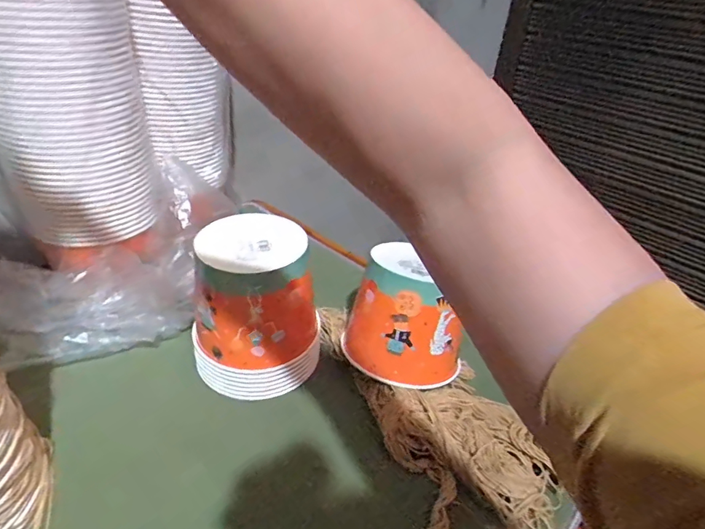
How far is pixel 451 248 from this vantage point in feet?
0.642

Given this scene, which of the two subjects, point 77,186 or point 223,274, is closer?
point 223,274

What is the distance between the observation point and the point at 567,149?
32.4 cm

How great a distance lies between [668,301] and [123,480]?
52.3 centimetres

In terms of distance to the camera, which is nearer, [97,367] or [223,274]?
[223,274]

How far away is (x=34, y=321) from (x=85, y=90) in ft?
0.929

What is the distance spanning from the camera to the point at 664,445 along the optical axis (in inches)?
5.73

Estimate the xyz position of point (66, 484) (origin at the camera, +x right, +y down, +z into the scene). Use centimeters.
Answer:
(-28.7, 22.0, 46.4)

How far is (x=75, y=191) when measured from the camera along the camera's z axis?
1.876ft

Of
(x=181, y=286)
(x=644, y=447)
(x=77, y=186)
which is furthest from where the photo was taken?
(x=181, y=286)

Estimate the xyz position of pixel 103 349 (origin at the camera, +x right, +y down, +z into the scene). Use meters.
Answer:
(-0.327, 0.112, 0.609)

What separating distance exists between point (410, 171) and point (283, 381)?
43.6 centimetres

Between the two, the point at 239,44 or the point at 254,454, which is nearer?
the point at 239,44

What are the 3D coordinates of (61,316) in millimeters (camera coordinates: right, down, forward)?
(-362, 65, 576)

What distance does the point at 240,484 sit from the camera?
0.480 m

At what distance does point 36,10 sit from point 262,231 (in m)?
0.329

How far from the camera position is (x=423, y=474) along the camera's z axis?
50.1cm

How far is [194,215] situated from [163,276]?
0.099 m

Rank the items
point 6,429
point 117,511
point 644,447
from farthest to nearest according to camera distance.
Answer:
point 117,511, point 6,429, point 644,447

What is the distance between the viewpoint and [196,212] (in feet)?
2.016

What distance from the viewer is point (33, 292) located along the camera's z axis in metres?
0.567

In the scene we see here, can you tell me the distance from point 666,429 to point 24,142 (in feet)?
2.128

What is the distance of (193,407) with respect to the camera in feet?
1.834
